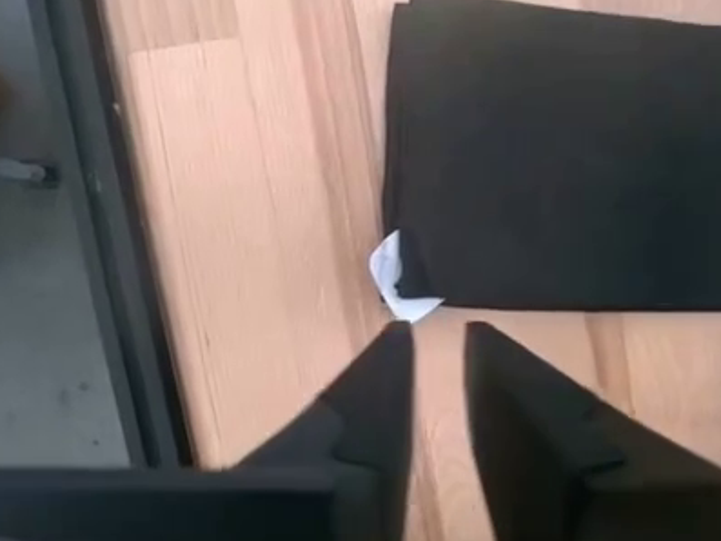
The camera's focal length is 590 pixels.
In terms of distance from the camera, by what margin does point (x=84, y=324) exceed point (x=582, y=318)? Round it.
70 cm.
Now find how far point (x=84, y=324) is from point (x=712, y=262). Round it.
92 cm.
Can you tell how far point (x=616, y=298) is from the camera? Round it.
24 cm.
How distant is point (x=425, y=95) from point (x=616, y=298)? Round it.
12 cm.
